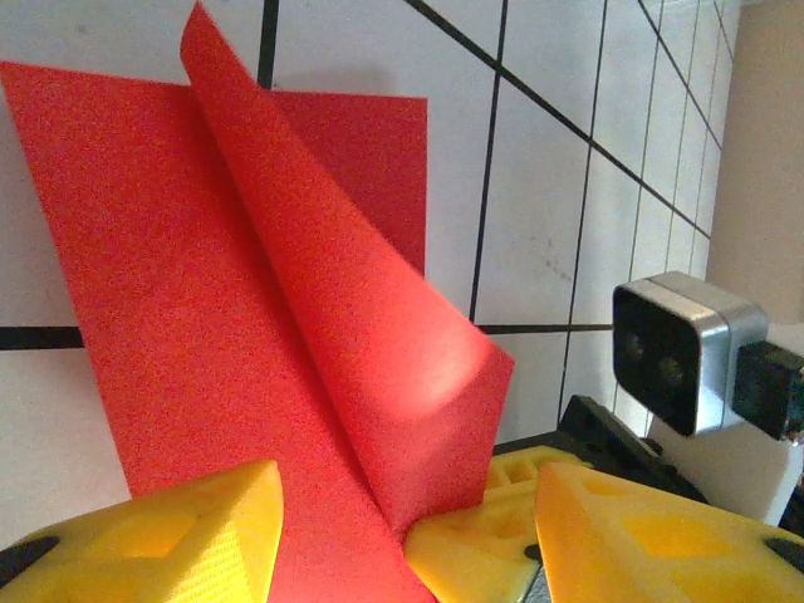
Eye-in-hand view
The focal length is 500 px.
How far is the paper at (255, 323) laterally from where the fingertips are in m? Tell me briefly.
Around 0.035 metres to the left.
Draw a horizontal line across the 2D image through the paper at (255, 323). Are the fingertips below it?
Yes.
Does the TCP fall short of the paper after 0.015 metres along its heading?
yes
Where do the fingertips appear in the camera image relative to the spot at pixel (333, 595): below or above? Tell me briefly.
The fingertips appear above the spot at pixel (333, 595) in the camera image.
